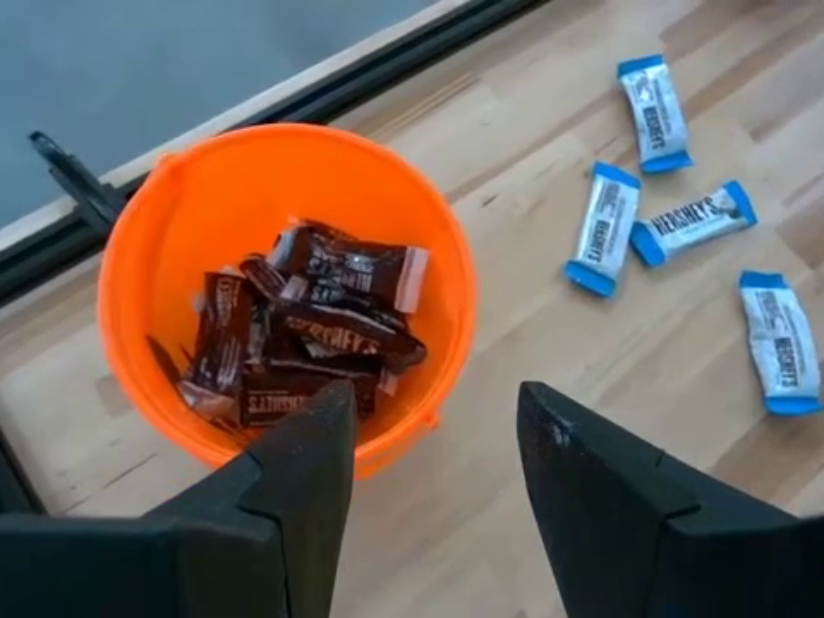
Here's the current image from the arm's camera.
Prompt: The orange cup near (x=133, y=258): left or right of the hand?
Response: Left

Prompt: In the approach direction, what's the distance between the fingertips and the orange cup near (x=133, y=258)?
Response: 0.127 m

